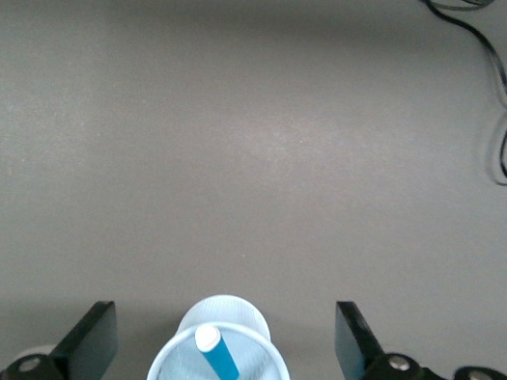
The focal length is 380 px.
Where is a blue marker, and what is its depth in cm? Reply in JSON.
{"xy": [209, 340], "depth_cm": 20.2}
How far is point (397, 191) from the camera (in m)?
0.346
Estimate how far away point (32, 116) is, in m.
0.330
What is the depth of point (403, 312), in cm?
33.6
